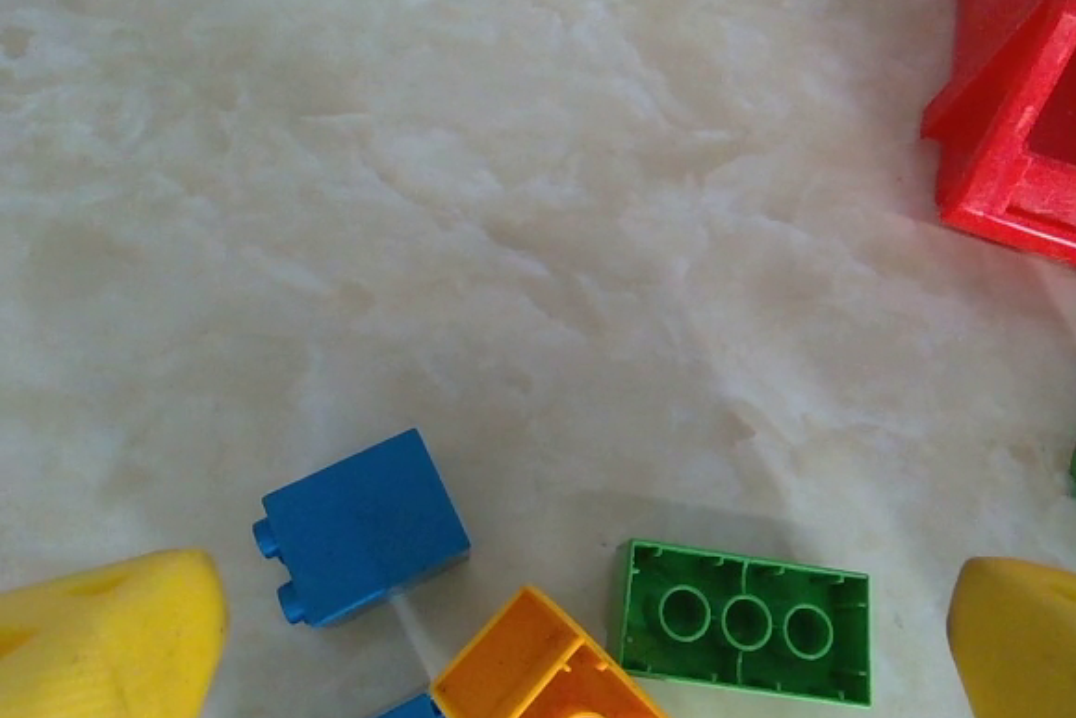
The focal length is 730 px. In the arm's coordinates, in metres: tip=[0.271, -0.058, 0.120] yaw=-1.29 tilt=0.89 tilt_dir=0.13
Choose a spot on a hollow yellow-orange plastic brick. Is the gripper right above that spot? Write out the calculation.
Hollow yellow-orange plastic brick: at (533, 694)
Going straight down, the gripper lands at: (522, 617)
Offset right in the image ≈ 0.001 m
Offset up in the image ≈ -0.015 m
Image right, in the arm's axes = (cos(yaw), sin(yaw)) = (cos(-1.29), sin(-1.29)) = (0.277, -0.961)
Image up, in the arm's axes = (-sin(yaw), cos(yaw)) = (0.961, 0.277)
Move = offset right × image right + offset up × image up = 0.001 × (0.277, -0.961) + (-0.015) × (0.961, 0.277) = (-0.014, -0.005) m
New position = tip + move = (0.271, -0.058) + (-0.014, -0.005) = (0.257, -0.063) m
Length of the move = √((-0.014)² + (-0.005)²) = 0.015 m
Lined up (within 0.02 m)? 0.015 < 0.02, so yes
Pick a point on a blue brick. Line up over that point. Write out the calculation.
Blue brick: at (368, 524)
Going straight down, the gripper lands at: (522, 617)
Offset right in the image ≈ -0.037 m
Offset up in the image ≈ 0.020 m
Image right, in the arm's axes = (cos(yaw), sin(yaw)) = (cos(-1.29), sin(-1.29)) = (0.277, -0.961)
Image up, in the arm's axes = (-sin(yaw), cos(yaw)) = (0.961, 0.277)
Move = offset right × image right + offset up × image up = -0.037 × (0.277, -0.961) + 0.020 × (0.961, 0.277) = (0.009, 0.041) m
New position = tip + move = (0.271, -0.058) + (0.009, 0.041) = (0.280, -0.017) m
Length of the move = √(0.009² + 0.041²) = 0.042 m
Lined up before moving (within 0.02 m)? 0.042 ≥ 0.02, so no
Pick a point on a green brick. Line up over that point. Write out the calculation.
Green brick: at (707, 616)
Going straight down, the gripper lands at: (522, 617)
Offset right in the image ≈ 0.046 m
Offset up in the image ≈ 0.001 m
Image right, in the arm's axes = (cos(yaw), sin(yaw)) = (cos(-1.29), sin(-1.29)) = (0.277, -0.961)
Image up, in the arm's axes = (-sin(yaw), cos(yaw)) = (0.961, 0.277)
Move = offset right × image right + offset up × image up = 0.046 × (0.277, -0.961) + 0.001 × (0.961, 0.277) = (0.014, -0.044) m
New position = tip + move = (0.271, -0.058) + (0.014, -0.044) = (0.285, -0.102) m
Length of the move = √(0.014² + (-0.044)²) = 0.046 m
Lined up before moving (within 0.02 m)? 0.046 ≥ 0.02, so no
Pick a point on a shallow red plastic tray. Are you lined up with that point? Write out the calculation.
Shallow red plastic tray: at (1058, 119)
Going straight down, the gripper lands at: (522, 617)
Offset right in the image ≈ 0.208 m
Offset up in the image ≈ 0.187 m
Image right, in the arm's axes = (cos(yaw), sin(yaw)) = (cos(-1.29), sin(-1.29)) = (0.277, -0.961)
Image up, in the arm's axes = (-sin(yaw), cos(yaw)) = (0.961, 0.277)
Move = offset right × image right + offset up × image up = 0.208 × (0.277, -0.961) + 0.187 × (0.961, 0.277) = (0.237, -0.148) m
New position = tip + move = (0.271, -0.058) + (0.237, -0.148) = (0.508, -0.206) m
Length of the move = √(0.237² + (-0.148)²) = 0.279 m
Lined up (within 0.02 m)? 0.279 ≥ 0.02, so no
